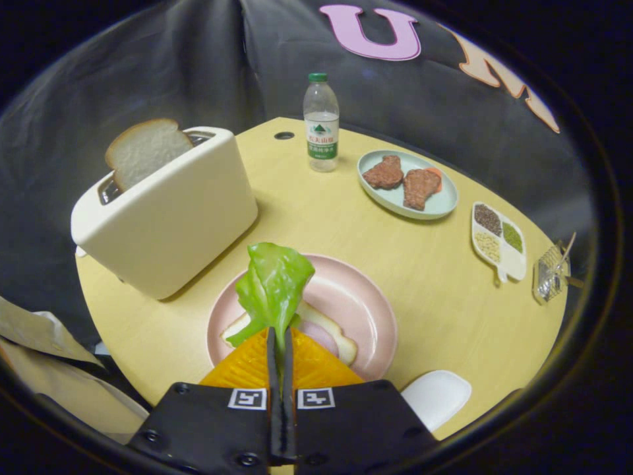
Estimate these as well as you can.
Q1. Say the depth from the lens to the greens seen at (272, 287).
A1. about 14.2 centimetres

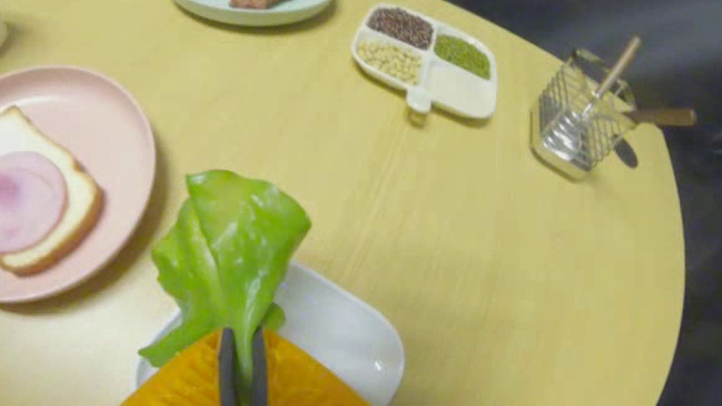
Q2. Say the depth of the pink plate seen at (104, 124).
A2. about 25.7 centimetres

